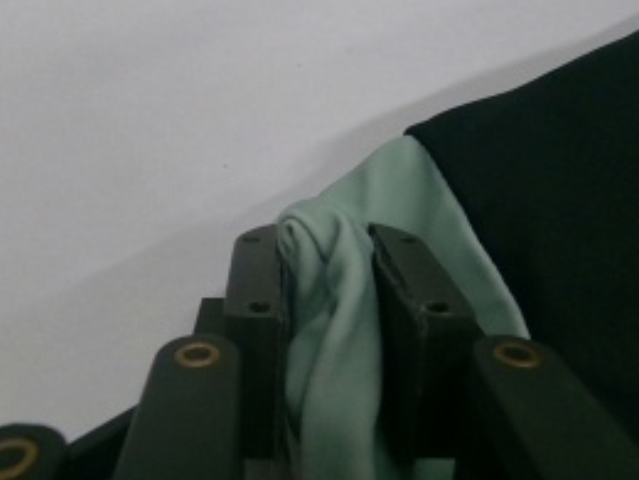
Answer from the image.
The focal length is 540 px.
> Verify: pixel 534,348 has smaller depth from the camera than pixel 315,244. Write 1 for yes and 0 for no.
1
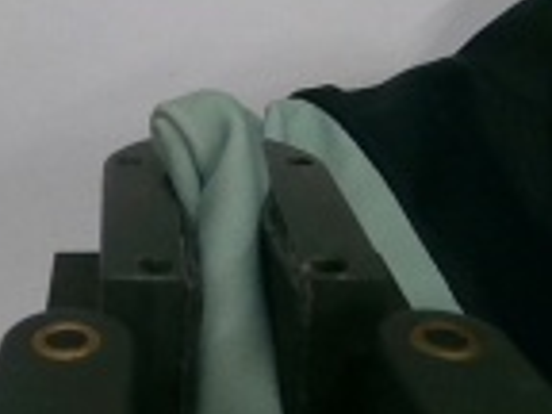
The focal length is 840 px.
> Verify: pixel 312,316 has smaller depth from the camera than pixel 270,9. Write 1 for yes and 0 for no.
1
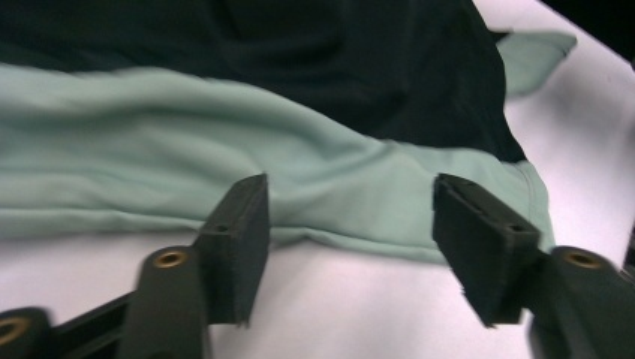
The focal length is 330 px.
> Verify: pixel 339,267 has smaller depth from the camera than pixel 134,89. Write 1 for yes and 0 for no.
0
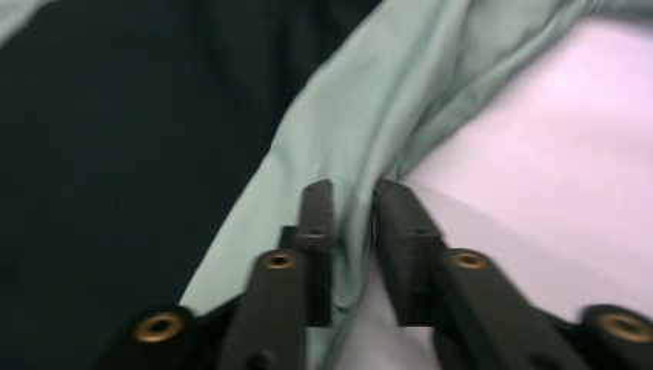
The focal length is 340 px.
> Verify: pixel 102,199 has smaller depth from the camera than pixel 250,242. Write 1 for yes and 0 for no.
0
